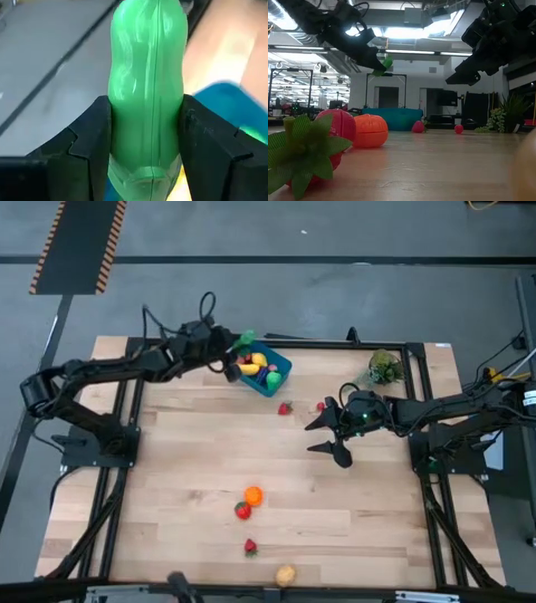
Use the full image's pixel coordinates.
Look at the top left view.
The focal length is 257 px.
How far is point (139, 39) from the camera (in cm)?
9.0
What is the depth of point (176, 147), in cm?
9.8
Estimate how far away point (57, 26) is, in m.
2.323
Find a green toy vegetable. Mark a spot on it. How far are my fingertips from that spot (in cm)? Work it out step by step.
Where the fingertips would meet: pixel (145, 108), depth ≈ 11.0 cm
Green toy vegetable: pixel (148, 69), depth ≈ 9.1 cm
Forward = object depth - fingertip depth = 9.1 - 11.0 = -1.9 cm
Right of the fingertips ≈ -0.1 cm
Down from the fingertips ≈ -1.7 cm
Total distance = √(forward² + right² + down²) = √((-1.9)² + (-0.1)² + (-1.7)²) = 2.6 cm
